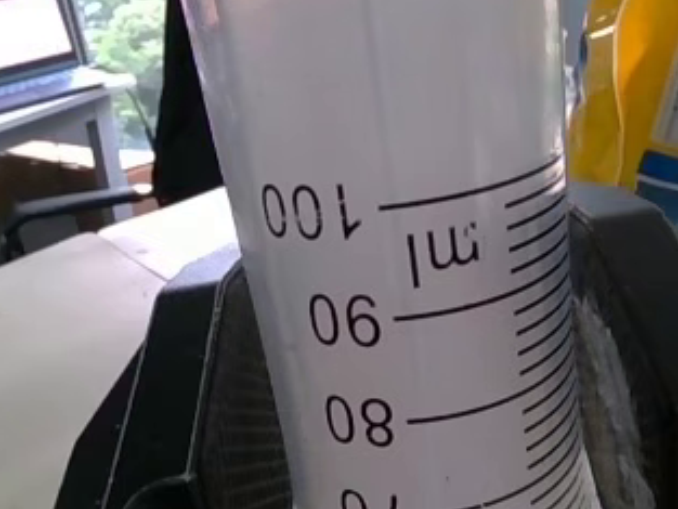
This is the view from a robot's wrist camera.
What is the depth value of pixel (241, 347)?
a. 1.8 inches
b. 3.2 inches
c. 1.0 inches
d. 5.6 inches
b. 3.2 inches
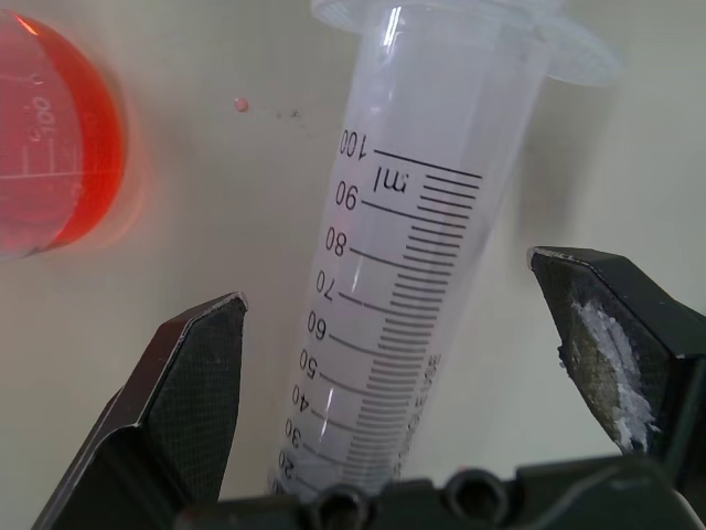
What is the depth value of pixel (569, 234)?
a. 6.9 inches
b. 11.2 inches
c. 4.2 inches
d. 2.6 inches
c. 4.2 inches
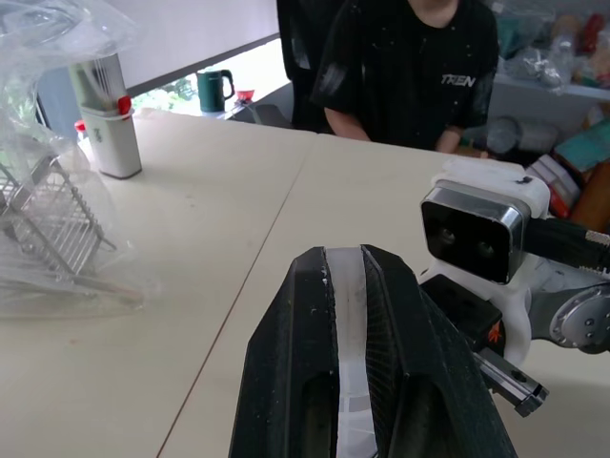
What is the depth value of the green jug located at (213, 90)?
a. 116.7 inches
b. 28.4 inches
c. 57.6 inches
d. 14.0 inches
c. 57.6 inches
